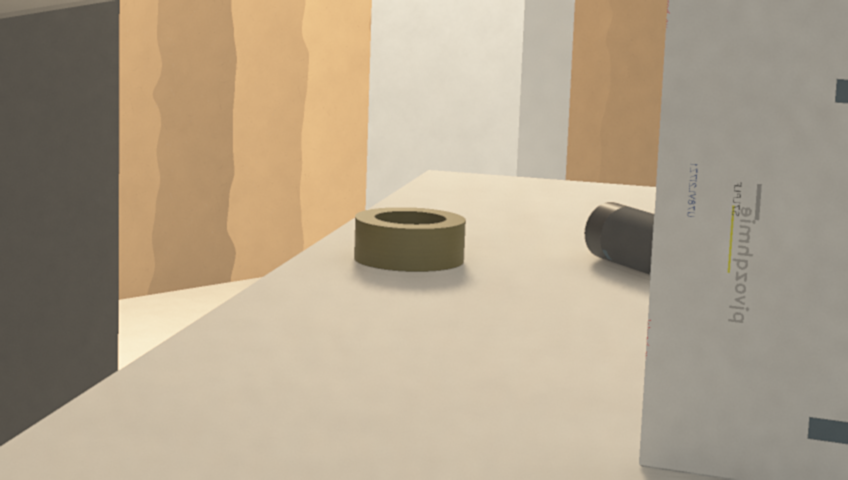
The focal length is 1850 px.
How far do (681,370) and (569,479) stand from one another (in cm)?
4.5

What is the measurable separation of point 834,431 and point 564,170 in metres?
2.451

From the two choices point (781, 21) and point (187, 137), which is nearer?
point (781, 21)

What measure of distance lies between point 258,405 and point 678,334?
0.142m

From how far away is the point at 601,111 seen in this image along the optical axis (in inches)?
181.82

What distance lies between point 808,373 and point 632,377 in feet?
0.409

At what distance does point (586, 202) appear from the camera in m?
0.973

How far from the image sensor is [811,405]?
1.720ft

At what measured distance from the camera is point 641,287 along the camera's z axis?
78.0 cm

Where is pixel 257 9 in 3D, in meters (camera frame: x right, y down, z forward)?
(-0.344, -0.477, 3.822)

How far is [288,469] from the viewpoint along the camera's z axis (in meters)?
0.532

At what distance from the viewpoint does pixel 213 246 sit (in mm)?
3850

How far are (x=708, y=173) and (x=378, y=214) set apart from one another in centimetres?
31.4

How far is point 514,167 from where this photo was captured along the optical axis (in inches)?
100.39

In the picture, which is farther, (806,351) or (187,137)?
(187,137)

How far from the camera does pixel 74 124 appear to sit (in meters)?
1.891

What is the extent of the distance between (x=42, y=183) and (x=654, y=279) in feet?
4.495

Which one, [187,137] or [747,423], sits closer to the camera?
[747,423]

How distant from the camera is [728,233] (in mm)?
524

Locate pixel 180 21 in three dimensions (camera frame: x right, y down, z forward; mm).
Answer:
(-487, -437, 3695)

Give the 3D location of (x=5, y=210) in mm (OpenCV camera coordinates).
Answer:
(-397, -28, 1754)
